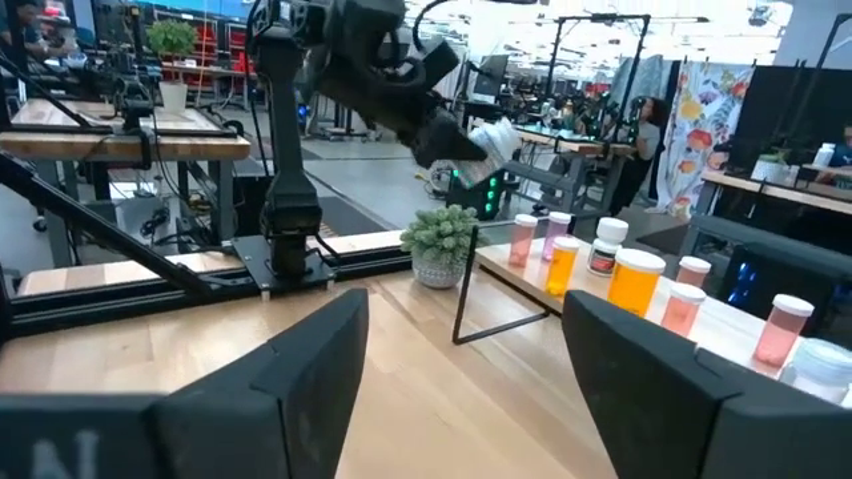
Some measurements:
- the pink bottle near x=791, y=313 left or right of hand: Right.
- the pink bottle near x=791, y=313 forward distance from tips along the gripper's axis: 0.234 m.
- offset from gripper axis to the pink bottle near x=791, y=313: Right 0.311 m, down 0.137 m.
